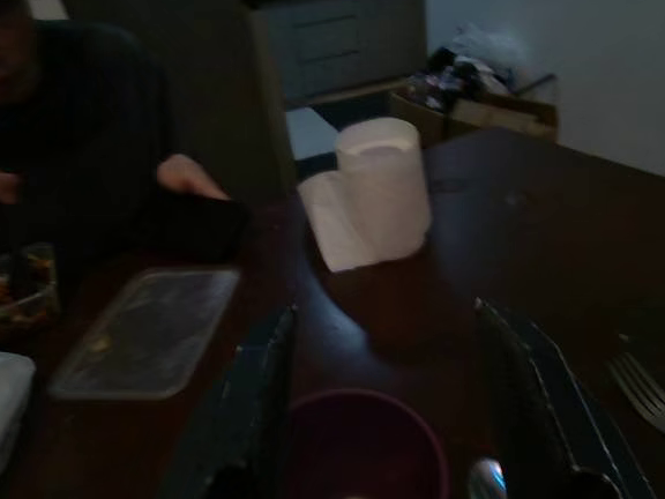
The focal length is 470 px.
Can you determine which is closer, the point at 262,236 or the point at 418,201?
the point at 418,201

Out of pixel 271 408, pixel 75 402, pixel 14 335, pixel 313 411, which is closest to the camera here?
pixel 271 408

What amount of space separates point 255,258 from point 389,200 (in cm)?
16.0

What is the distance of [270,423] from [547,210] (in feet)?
1.575

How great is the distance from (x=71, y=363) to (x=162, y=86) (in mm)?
515

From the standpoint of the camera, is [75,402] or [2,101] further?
[2,101]

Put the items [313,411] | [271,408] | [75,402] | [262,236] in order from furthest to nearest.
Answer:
[262,236]
[75,402]
[313,411]
[271,408]

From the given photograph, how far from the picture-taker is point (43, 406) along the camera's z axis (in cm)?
35.7

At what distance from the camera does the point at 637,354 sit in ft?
1.025

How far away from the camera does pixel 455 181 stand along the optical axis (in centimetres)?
57.5

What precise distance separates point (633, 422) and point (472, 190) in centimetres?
33.0

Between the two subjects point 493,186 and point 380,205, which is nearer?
point 380,205

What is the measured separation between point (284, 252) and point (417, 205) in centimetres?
14.9

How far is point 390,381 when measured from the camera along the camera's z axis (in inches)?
12.89

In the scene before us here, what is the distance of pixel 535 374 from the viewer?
0.078 meters

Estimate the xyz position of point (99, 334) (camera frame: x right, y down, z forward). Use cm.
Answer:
(-20.7, 7.6, 42.0)

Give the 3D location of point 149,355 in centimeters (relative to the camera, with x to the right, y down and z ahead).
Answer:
(-15.1, 8.7, 38.7)

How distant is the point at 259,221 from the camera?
1.843 ft

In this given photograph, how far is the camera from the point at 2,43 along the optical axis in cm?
51.0

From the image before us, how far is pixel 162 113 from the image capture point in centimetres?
75.9

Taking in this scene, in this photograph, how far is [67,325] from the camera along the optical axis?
17.32 inches

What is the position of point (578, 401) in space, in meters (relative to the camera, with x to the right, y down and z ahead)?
(0.039, 0.024, 0.072)
